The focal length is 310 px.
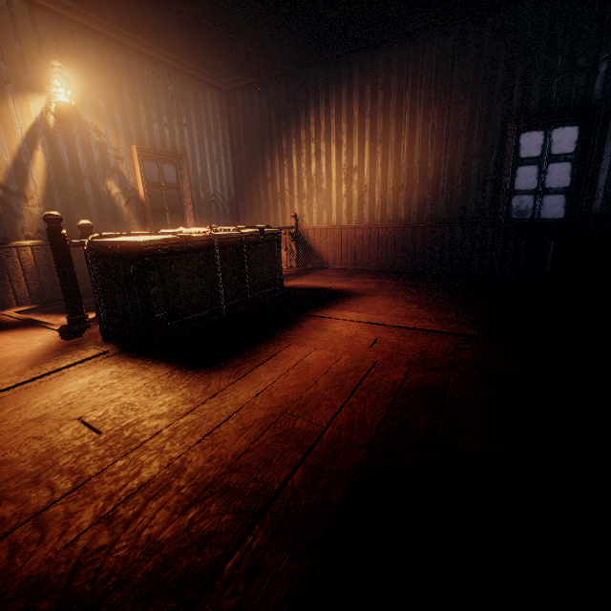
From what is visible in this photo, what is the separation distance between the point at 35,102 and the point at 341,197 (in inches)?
186

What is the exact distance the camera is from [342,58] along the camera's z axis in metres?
5.40

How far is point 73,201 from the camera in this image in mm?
4477

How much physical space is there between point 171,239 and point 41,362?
1377mm

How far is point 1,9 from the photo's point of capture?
3641mm

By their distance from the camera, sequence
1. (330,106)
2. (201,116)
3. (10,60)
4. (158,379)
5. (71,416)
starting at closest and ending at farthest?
(71,416)
(158,379)
(10,60)
(330,106)
(201,116)

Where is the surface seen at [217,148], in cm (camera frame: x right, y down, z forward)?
(-193, -343, 668)

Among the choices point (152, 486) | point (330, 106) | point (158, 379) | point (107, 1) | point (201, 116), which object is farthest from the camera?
point (201, 116)

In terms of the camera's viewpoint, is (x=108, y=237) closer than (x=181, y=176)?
Yes

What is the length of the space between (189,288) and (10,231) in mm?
2900

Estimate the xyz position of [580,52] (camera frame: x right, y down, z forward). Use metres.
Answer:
(3.59, -3.29, 3.98)

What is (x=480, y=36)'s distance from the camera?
4422mm

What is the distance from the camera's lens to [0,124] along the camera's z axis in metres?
3.73

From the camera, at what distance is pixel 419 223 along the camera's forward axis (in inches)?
214

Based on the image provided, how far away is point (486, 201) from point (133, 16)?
5999 mm

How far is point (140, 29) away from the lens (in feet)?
15.6

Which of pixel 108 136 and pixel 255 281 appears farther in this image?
pixel 108 136

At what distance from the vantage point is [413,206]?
5430mm

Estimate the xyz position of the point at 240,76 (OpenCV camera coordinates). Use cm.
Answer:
(-136, -476, 636)

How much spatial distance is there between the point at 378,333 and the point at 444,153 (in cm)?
391

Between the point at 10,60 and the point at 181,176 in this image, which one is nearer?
the point at 10,60

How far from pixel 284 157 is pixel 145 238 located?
456cm

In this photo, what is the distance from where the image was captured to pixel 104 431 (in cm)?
157
